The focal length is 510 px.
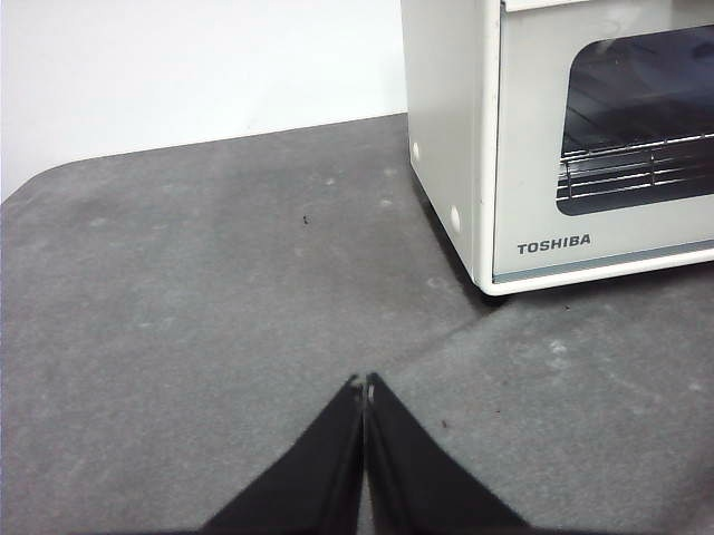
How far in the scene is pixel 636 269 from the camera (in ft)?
1.012

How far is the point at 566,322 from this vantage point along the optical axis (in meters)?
0.310

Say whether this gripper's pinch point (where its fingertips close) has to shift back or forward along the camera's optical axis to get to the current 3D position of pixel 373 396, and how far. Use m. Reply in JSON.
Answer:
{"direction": "back", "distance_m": 0.026}

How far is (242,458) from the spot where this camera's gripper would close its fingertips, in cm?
15.1

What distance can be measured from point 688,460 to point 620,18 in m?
0.199

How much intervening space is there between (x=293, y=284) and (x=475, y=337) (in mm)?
143

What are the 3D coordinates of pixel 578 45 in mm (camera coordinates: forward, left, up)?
(236, -99, 103)

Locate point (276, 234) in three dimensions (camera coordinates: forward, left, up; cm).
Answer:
(44.3, 7.8, 2.9)

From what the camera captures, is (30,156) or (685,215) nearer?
(685,215)

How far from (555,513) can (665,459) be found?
0.059 metres

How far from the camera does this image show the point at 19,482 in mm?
256

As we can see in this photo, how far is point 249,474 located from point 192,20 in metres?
0.553

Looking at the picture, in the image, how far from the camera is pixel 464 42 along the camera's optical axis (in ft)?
0.803

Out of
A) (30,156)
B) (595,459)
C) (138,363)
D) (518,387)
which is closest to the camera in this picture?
(595,459)

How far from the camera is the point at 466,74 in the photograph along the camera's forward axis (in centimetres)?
25.0

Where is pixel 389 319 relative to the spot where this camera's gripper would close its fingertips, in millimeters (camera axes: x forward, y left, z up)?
(200, -16, -7)

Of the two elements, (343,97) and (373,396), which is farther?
(343,97)

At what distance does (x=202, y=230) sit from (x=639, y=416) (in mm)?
373

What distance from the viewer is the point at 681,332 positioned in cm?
29.2

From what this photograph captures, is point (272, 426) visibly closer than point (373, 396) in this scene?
No

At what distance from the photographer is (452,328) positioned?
12.49 inches

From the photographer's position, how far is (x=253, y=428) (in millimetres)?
268

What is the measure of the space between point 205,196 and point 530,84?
1.231 feet

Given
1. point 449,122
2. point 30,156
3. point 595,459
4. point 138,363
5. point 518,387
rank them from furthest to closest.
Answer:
point 30,156 → point 138,363 → point 449,122 → point 518,387 → point 595,459

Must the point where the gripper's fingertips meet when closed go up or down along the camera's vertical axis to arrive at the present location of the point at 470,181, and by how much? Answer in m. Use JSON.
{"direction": "up", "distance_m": 0.074}

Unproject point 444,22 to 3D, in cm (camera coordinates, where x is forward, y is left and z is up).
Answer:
(27.6, -4.3, 13.3)

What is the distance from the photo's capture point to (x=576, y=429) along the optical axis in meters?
0.245
